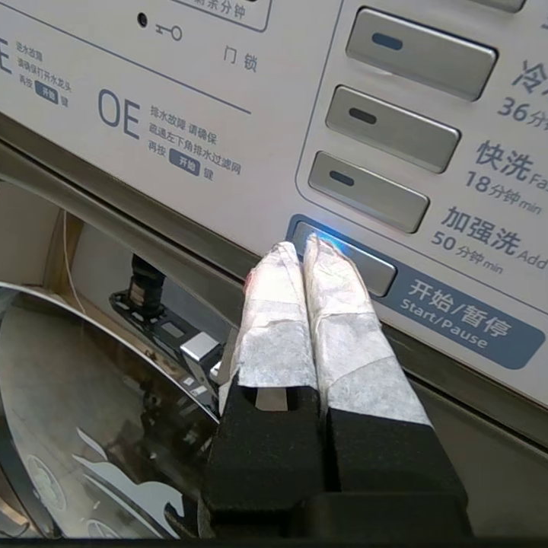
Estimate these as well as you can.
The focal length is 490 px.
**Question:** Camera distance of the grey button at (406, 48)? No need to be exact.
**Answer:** 10 cm

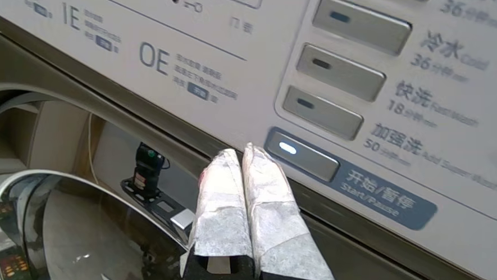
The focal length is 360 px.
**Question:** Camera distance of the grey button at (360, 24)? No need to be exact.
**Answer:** 11 cm

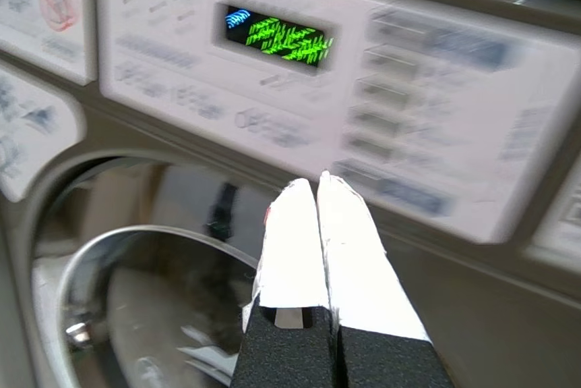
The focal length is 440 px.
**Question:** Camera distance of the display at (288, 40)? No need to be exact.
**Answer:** 24 cm

